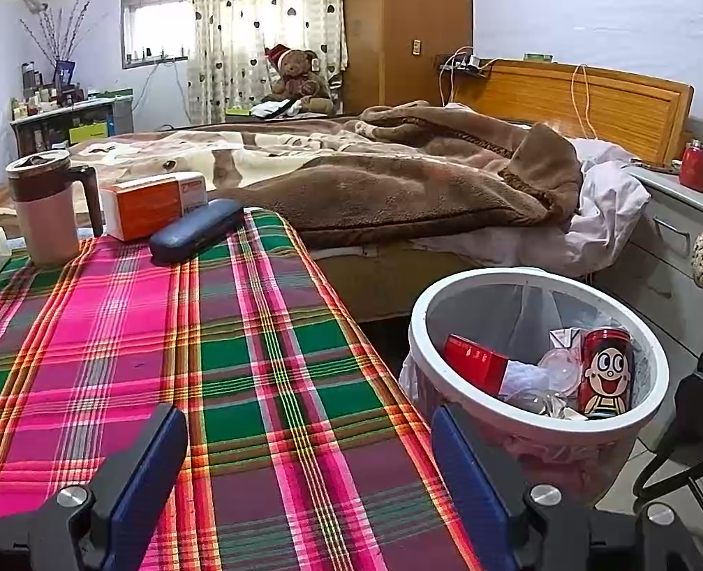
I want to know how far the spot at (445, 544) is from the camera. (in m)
Close to 0.180 m.

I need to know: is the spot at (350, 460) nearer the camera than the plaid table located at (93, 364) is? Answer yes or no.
Yes

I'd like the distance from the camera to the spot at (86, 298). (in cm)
37.2 cm, roughly.

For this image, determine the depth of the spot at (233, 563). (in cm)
That's 16.5 cm.

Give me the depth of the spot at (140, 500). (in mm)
Its depth is about 72 mm.

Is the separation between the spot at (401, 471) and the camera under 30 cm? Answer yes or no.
Yes

